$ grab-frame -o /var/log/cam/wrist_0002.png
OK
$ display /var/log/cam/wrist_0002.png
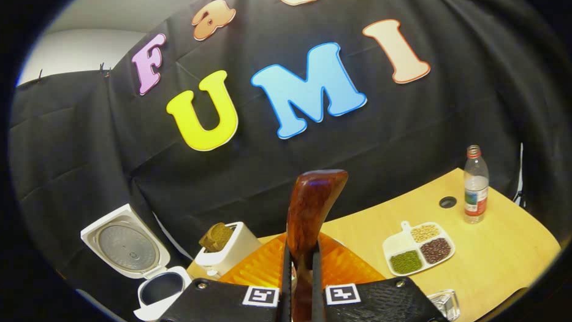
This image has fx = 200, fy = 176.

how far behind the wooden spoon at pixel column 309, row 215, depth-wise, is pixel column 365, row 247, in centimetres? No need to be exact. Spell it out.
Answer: thirty-six centimetres
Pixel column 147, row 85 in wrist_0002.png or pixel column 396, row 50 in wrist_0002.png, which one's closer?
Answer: pixel column 396, row 50 in wrist_0002.png
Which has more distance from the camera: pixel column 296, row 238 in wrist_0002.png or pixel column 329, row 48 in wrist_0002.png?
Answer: pixel column 329, row 48 in wrist_0002.png
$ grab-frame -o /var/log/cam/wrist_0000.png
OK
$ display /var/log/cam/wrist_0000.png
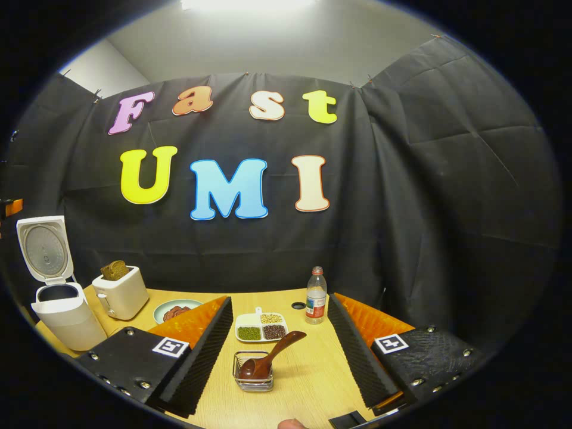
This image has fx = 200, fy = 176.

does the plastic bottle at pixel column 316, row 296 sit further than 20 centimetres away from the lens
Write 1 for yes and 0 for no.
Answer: 1
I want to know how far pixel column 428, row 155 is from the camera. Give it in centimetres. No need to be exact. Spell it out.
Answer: fifty-seven centimetres
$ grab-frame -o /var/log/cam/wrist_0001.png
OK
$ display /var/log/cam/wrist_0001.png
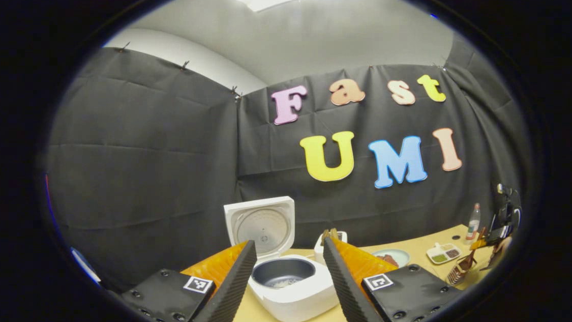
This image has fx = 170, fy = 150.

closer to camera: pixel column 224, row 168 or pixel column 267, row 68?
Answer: pixel column 224, row 168
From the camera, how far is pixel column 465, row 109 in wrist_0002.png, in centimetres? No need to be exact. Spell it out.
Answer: fifty centimetres
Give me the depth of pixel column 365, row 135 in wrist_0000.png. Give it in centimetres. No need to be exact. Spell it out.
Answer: eighty-nine centimetres
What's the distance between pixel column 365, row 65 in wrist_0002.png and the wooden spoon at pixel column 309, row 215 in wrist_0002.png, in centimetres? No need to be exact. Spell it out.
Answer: sixty-nine centimetres
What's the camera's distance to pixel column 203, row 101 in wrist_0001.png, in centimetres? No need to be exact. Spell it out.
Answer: one hundred thirteen centimetres
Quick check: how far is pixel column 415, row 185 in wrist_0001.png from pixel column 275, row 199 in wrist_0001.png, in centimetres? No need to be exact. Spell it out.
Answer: eighty-seven centimetres
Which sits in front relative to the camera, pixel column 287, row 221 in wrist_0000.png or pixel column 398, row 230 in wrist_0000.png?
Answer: pixel column 398, row 230 in wrist_0000.png
